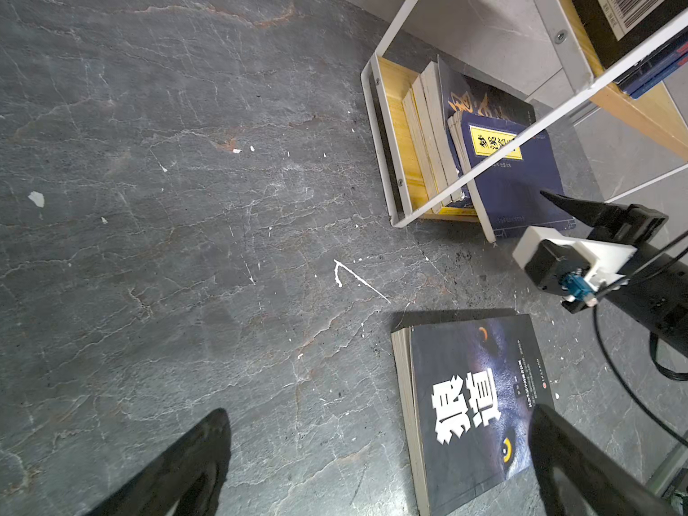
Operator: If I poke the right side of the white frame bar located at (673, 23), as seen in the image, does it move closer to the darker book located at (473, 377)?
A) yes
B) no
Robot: A
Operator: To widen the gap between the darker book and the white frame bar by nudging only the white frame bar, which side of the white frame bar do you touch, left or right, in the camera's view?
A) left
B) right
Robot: A
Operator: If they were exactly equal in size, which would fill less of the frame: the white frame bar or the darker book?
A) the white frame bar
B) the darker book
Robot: B
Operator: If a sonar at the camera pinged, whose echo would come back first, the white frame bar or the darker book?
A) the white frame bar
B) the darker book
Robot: A
